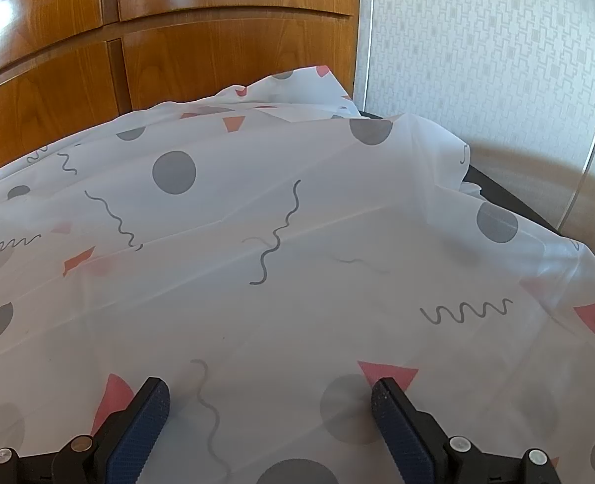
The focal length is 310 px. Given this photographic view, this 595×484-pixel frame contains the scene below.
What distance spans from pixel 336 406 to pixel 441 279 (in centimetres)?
10.0

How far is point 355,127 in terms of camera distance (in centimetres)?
19.4

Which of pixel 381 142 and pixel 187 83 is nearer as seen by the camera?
pixel 381 142

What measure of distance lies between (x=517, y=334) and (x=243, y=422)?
0.15 metres

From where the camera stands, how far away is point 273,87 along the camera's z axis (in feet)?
1.11

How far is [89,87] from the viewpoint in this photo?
11.57 inches

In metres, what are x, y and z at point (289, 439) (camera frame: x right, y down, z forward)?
(-0.002, 0.070, 0.093)

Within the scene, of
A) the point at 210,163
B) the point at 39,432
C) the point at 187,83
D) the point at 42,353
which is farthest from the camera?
the point at 187,83

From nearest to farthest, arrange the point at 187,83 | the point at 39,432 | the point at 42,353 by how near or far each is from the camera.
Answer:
1. the point at 39,432
2. the point at 42,353
3. the point at 187,83

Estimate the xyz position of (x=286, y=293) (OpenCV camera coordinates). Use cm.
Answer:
(-0.5, 2.5, 14.8)

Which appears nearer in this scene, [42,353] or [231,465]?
[231,465]

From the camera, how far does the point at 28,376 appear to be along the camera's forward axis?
9.5cm

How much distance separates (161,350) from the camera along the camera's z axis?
4.65 inches

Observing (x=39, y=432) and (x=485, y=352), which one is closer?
(x=39, y=432)

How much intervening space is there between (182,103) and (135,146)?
148 mm

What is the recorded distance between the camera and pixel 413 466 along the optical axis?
0.07 metres

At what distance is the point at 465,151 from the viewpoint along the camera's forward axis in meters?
0.23

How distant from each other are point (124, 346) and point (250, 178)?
12.7 centimetres

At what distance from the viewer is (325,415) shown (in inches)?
3.95

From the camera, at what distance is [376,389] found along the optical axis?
4.08 inches

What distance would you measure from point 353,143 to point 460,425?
0.565 ft

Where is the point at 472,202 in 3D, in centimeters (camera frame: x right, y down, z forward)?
(11.7, -3.1, 18.0)

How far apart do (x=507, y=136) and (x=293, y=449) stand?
1.395ft
